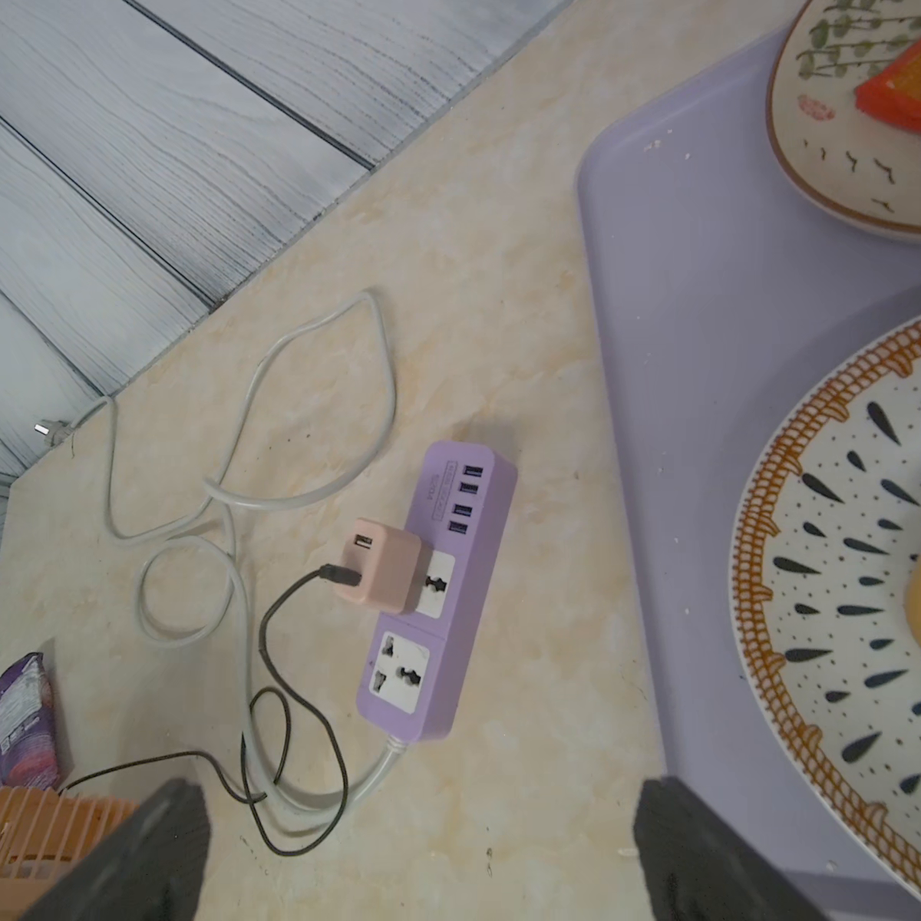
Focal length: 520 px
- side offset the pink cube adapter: 0.024 m left
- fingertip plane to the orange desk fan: 0.120 m
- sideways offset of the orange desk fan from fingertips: 0.246 m left
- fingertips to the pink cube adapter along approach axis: 0.168 m
